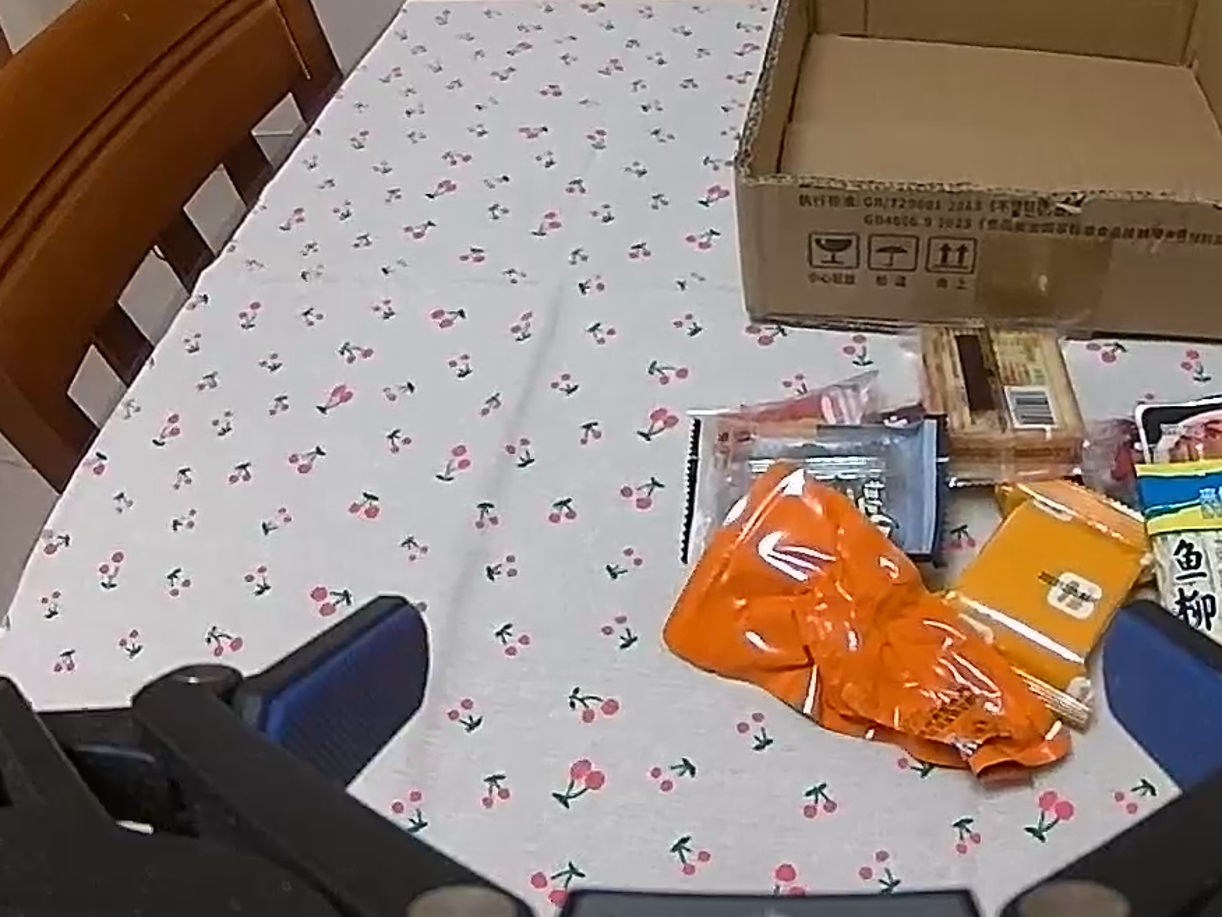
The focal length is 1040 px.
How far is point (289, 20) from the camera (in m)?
0.652
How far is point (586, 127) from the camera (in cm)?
57.5
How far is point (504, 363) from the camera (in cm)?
44.9
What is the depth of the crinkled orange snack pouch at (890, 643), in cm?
34.5
